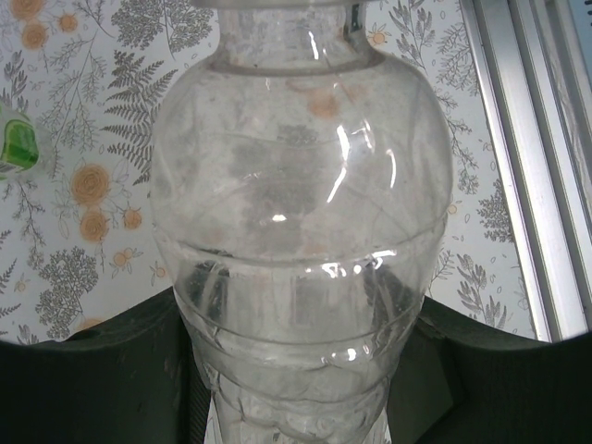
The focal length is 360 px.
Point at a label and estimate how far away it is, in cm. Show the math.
Position in the image: (19, 156)
Opposite edges: (19, 113), (19, 172)
Span in pixels = 172 - 113 = 59 px
True span ≈ 5.2 cm
Distance = focal length · true span / span in pixels = 360 · 5.2 / 59 = 31.7 cm
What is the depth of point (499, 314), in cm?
29.5
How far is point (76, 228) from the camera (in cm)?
34.4
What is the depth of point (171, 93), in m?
0.34
